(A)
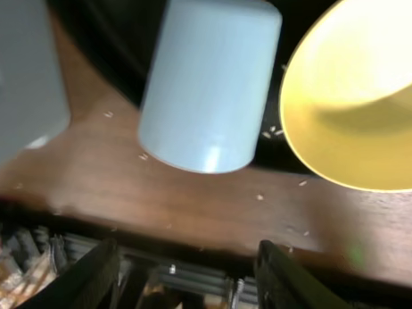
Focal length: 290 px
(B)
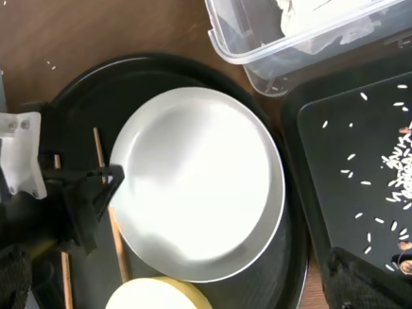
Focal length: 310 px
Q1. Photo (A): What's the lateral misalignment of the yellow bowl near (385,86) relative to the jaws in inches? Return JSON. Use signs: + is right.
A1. {"right_in": 5}

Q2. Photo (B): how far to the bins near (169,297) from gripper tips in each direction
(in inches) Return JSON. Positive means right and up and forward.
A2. {"right_in": 0, "up_in": -7, "forward_in": 5}

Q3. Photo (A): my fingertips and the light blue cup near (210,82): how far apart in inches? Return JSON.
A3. {"estimate_in": 3}

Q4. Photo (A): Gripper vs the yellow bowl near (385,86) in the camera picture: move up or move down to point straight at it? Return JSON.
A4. {"estimate": "up"}

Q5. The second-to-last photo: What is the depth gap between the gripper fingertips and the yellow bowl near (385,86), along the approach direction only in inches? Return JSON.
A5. {"estimate_in": 5}

